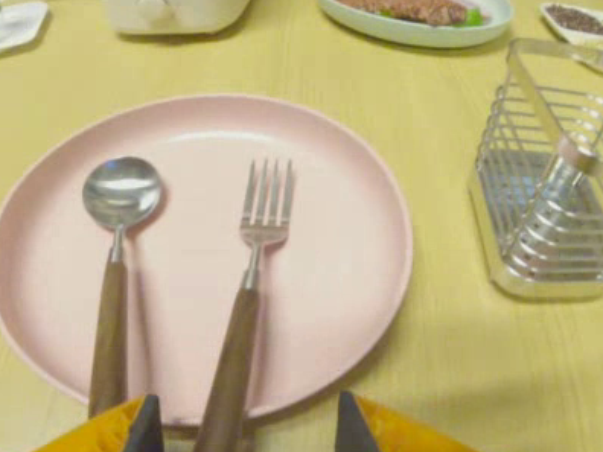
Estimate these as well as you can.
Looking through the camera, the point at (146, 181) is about 27 cm away.
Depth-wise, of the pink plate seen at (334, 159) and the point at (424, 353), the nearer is the point at (424, 353).
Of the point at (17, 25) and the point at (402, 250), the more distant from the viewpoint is the point at (17, 25).
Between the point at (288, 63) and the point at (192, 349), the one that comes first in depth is the point at (192, 349).
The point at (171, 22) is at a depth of 40 cm.
